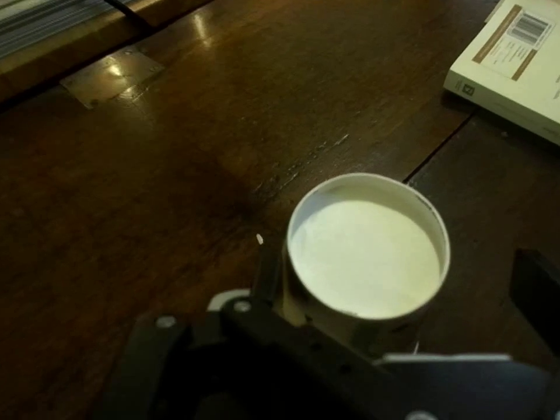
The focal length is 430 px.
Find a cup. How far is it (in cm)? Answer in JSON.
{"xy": [365, 258], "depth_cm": 14.9}
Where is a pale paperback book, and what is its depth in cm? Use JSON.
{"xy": [557, 72], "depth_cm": 34.5}
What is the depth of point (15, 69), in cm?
44.3
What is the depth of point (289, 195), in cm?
30.6
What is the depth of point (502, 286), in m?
0.269
